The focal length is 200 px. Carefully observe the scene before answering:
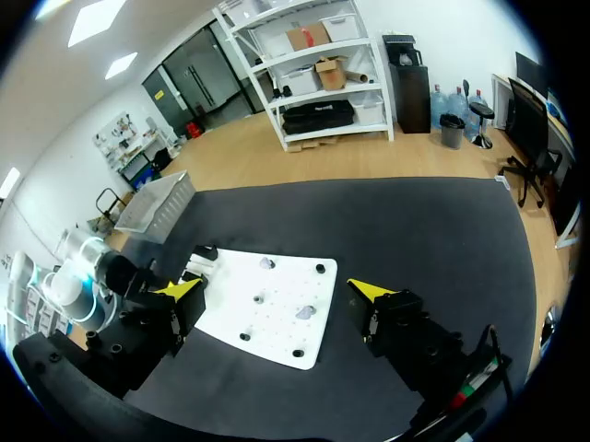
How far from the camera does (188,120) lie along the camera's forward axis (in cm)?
409.0

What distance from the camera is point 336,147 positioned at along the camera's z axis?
1813mm

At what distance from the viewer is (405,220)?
26.6 cm

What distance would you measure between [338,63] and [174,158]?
4.145 metres

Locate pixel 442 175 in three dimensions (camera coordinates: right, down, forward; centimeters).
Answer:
(124.8, -30.8, 111.1)

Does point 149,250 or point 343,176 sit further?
point 343,176

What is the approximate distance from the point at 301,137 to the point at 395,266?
6.329ft

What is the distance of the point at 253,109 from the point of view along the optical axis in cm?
357.4

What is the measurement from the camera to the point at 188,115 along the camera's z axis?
397.8cm

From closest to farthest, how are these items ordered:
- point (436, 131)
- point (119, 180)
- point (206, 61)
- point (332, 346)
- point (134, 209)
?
point (332, 346), point (134, 209), point (436, 131), point (206, 61), point (119, 180)

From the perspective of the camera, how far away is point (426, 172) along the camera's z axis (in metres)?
1.196

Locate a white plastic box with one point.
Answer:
(161,197)

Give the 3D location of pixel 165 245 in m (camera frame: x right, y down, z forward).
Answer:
(-0.324, 0.085, 0.469)

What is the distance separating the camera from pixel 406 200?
28.8 cm

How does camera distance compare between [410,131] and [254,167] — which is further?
[254,167]

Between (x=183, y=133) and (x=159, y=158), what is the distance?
3.576 ft

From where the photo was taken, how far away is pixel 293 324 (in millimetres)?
228

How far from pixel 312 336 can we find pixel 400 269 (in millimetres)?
147
